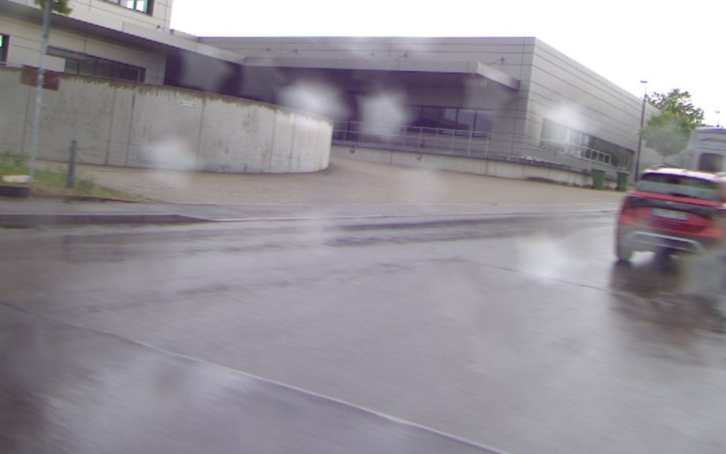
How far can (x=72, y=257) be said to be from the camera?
8446 mm

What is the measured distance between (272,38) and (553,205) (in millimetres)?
28270

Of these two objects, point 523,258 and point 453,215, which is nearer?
point 523,258

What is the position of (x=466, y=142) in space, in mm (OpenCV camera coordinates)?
(5592, -4440, 41695)

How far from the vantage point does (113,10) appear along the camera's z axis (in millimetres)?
39241

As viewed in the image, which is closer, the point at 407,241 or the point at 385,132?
the point at 407,241

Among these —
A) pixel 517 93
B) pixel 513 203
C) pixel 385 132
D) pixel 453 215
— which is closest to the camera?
pixel 453 215

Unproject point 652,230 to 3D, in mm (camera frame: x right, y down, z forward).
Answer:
(4422, 43, 11902)

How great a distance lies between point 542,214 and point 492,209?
161 centimetres

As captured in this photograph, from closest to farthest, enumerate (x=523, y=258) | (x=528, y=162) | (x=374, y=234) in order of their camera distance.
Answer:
(x=523, y=258)
(x=374, y=234)
(x=528, y=162)

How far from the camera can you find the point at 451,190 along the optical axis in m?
26.4

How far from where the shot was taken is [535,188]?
3350cm

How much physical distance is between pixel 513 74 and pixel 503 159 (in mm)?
5457

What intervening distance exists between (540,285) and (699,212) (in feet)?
11.6

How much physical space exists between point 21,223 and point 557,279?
7.19 metres

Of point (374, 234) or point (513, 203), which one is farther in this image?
point (513, 203)

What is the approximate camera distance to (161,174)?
20754 millimetres

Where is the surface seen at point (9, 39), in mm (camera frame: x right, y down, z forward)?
(-16325, -8335, 35046)

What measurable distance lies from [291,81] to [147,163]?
27444mm

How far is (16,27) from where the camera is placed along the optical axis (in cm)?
3510

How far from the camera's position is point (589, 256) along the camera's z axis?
12775 mm

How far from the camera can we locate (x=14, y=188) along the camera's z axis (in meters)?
11.9

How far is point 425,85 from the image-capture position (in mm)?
43183
